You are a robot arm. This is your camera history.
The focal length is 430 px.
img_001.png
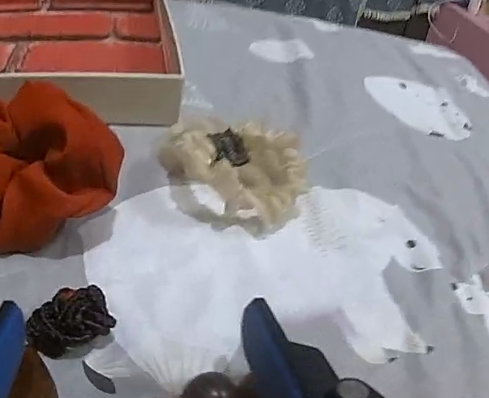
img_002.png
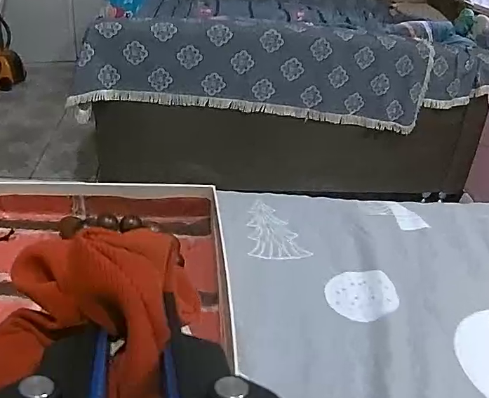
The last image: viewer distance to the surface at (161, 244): 106 mm
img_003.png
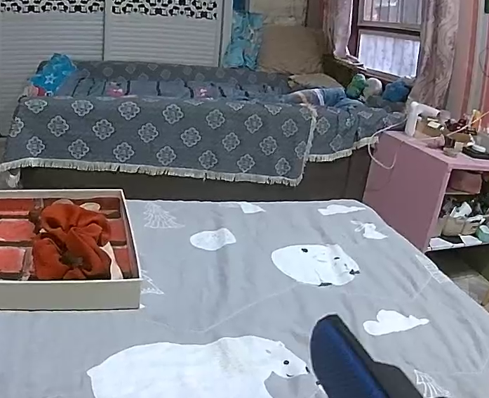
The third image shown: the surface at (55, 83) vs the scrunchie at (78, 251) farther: the surface at (55, 83)
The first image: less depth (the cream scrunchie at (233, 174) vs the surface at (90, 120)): the surface at (90, 120)
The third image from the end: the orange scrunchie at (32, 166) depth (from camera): 156 mm
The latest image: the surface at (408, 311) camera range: 457 mm
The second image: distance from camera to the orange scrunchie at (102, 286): 93 mm
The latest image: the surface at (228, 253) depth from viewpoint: 533 mm
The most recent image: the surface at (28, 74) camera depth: 3189 mm
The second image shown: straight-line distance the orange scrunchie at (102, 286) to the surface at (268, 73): 1442 mm
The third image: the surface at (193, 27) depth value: 3531 mm
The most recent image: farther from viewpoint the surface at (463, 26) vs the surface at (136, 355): the surface at (463, 26)
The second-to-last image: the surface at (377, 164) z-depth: 1750 mm
